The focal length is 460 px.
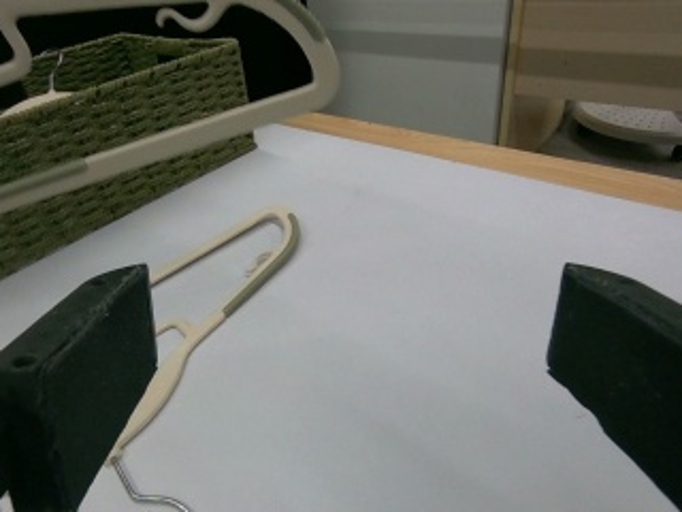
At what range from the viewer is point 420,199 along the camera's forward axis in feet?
1.353

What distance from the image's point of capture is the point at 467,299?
30.5cm

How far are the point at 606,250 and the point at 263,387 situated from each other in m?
0.252

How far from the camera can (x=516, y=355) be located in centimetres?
26.6

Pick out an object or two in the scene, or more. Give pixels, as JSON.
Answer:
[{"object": "raised hanger", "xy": [126, 150]}]

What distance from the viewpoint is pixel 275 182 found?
1.529 ft

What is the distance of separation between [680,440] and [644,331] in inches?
0.61

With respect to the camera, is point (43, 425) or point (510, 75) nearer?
point (43, 425)

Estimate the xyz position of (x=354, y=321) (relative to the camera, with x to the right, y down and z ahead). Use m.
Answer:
(0.008, 0.042, 0.298)

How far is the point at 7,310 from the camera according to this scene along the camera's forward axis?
0.338 meters

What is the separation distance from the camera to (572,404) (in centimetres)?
23.8

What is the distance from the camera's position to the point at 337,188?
44.5cm

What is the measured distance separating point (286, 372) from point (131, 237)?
225 millimetres

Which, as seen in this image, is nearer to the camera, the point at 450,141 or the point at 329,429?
the point at 329,429

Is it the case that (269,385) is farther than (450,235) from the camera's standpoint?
No

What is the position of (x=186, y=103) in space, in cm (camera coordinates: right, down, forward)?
(-15.5, -15.3, 45.5)

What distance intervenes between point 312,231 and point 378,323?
0.121m

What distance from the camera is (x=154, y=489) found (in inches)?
8.52
